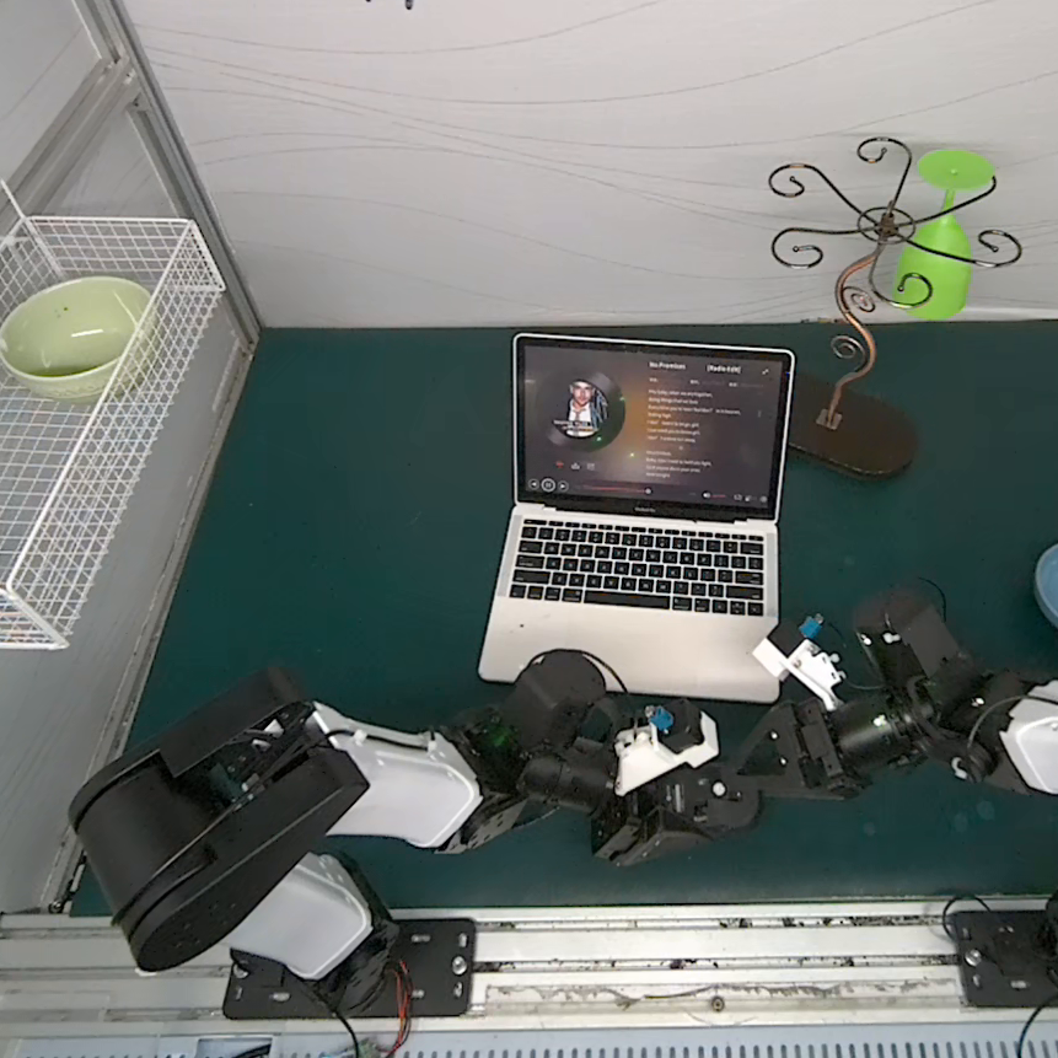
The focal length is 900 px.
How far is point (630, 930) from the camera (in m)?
0.78
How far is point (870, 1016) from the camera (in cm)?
73.5
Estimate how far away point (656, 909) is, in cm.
78.5
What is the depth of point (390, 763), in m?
0.54
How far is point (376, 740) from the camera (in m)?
0.55
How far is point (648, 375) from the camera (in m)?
0.98
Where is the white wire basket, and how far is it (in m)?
(49, 355), 0.757 m
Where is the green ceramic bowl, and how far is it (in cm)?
(66, 339), 74.8 cm
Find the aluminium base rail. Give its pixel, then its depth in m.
(875, 976), 0.753 m
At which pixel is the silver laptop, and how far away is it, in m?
(649, 509), 1.034 m
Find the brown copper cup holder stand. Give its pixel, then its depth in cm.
(838, 422), 111.6 cm
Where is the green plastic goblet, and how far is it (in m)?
(936, 258), 0.862 m
